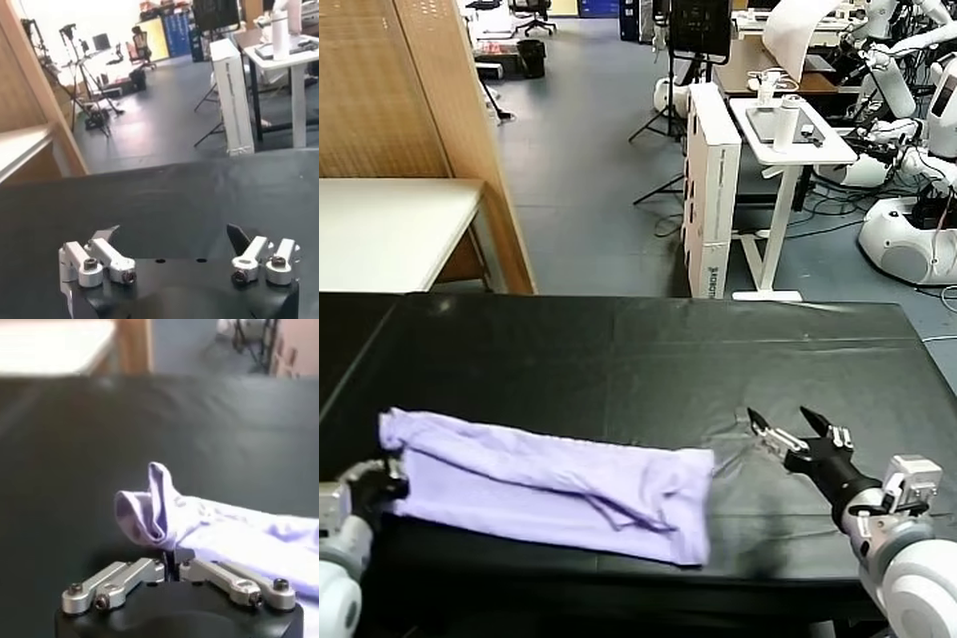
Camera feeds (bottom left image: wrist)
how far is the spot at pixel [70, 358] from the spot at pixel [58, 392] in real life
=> The vector from the spot at pixel [58, 392] to the spot at pixel [70, 358] has a length of 22.9 centimetres.
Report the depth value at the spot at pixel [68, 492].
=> The range from the camera to the spot at pixel [68, 492] is 35.1 centimetres.
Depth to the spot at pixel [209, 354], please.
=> From the viewpoint of this photo, the spot at pixel [209, 354] is 323.7 centimetres away.
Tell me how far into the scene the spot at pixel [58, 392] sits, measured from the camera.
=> The camera is separated from the spot at pixel [58, 392] by 56.4 centimetres.
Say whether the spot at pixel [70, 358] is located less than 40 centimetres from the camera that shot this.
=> no
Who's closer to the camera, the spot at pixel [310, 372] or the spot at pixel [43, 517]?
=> Of the spot at pixel [43, 517] and the spot at pixel [310, 372], the one nearer the lens is the spot at pixel [43, 517].
